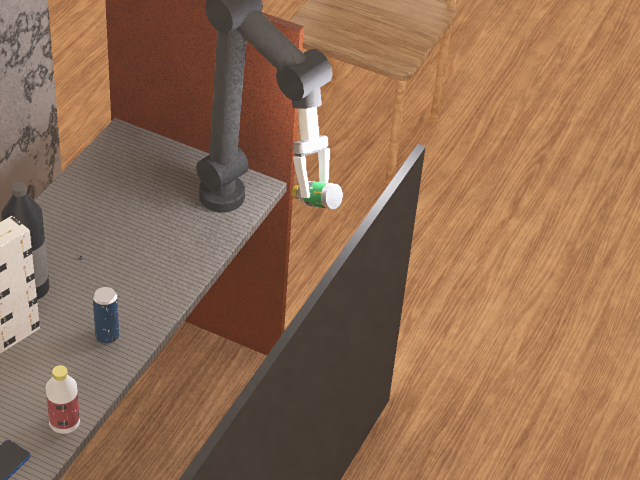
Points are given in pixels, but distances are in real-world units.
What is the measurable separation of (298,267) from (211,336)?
38.0cm

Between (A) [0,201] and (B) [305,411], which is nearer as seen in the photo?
(B) [305,411]

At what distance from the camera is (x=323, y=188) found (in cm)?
333.0

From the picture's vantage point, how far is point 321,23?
455.6cm

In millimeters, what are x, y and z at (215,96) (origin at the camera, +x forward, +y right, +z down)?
(3403, -239, -329)

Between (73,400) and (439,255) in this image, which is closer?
(73,400)

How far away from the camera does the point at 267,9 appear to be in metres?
5.38

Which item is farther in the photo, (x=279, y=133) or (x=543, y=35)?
(x=543, y=35)

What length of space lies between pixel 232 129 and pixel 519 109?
5.982ft

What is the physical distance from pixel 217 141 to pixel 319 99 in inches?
12.26

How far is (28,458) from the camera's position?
10.016 ft

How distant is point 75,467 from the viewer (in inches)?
152.31

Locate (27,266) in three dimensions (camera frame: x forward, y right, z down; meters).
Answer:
(3.163, -0.623, 0.056)

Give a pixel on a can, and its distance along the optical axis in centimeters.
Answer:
[106,315], 322.7 centimeters

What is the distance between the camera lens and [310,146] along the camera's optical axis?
10.905ft

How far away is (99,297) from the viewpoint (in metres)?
3.21

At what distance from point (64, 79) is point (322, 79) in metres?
1.94

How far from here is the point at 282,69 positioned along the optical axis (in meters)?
3.27
